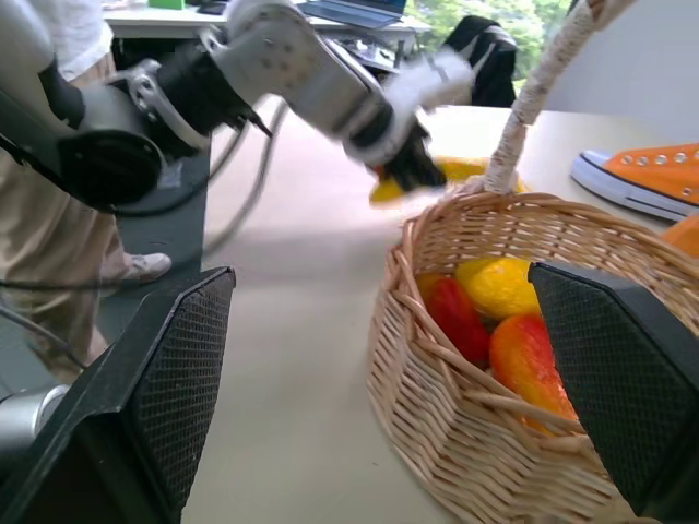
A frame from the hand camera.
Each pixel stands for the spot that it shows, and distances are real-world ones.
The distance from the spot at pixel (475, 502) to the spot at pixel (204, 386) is 17.4 cm.
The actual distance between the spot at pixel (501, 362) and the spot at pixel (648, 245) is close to 12.4 cm.
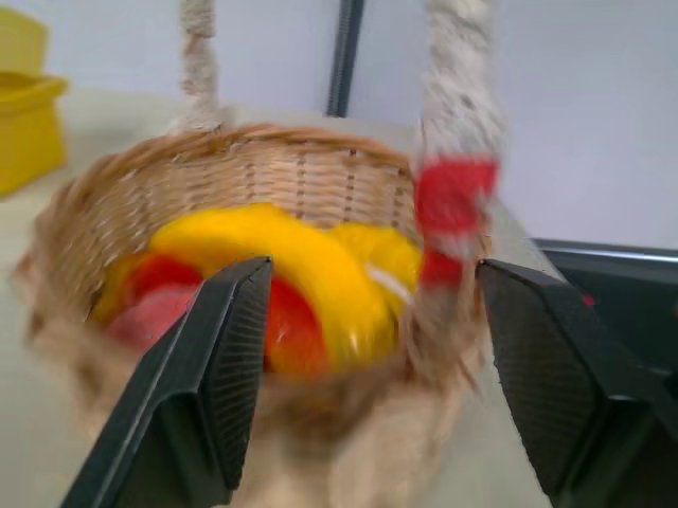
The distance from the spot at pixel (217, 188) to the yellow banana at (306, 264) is 10.5 cm.
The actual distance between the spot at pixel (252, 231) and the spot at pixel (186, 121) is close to 9.4 cm.
